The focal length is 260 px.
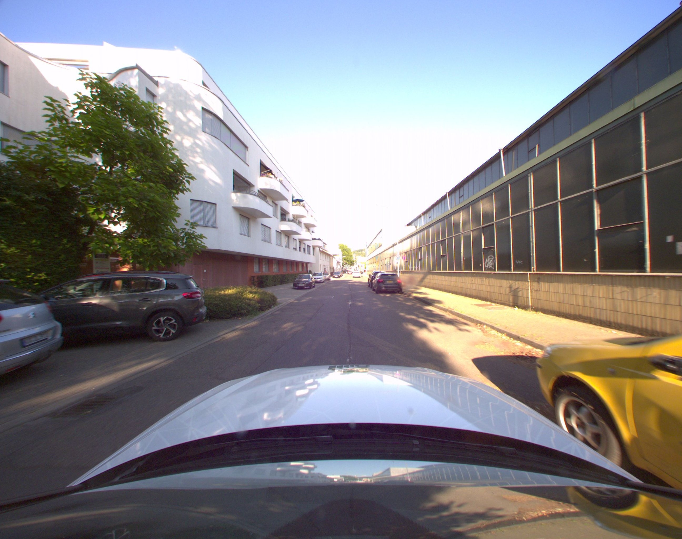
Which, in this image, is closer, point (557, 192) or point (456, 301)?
point (557, 192)

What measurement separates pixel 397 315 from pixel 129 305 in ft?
24.1

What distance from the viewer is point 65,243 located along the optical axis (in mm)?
9014

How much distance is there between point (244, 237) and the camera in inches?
796

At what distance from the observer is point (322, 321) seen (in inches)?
306

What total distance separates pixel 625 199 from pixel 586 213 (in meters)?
0.86

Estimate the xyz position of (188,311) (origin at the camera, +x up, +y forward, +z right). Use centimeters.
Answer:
(-109, 647, -398)

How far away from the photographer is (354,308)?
10149 millimetres

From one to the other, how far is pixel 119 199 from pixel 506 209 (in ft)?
45.0

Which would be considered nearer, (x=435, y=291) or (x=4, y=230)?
(x=4, y=230)

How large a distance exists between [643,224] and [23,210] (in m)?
16.0

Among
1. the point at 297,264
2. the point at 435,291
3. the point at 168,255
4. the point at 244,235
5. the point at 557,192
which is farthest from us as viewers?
the point at 297,264

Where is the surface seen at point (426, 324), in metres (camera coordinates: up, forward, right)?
(-1.58, 7.24, 2.29)

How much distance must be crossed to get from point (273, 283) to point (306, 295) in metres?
12.3

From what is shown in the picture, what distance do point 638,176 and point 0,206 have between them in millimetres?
16122

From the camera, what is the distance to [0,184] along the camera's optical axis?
741 cm

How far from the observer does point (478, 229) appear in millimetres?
11238

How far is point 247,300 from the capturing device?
10.2 meters

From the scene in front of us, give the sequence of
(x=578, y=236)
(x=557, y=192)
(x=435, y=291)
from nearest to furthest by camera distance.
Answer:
(x=578, y=236)
(x=557, y=192)
(x=435, y=291)

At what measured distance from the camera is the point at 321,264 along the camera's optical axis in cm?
5844

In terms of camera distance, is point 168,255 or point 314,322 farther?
point 168,255

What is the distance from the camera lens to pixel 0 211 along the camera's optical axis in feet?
24.4

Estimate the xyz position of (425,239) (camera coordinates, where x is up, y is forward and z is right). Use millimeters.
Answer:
(2141, 19380, 6018)
